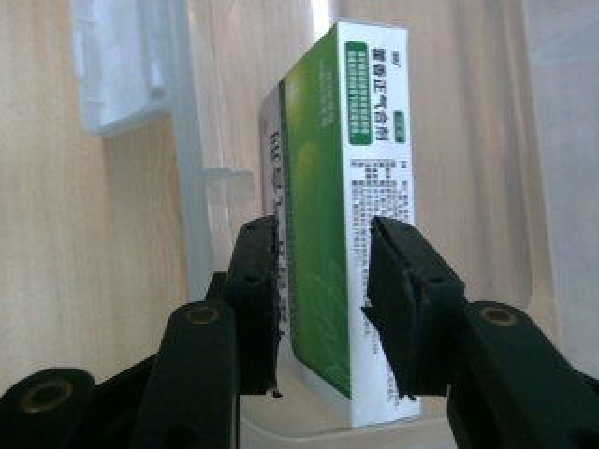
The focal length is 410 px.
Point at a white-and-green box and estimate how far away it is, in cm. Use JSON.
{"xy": [336, 135], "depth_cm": 14.5}
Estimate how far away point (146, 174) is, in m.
0.230
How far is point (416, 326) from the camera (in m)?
0.074
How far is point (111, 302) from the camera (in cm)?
22.7
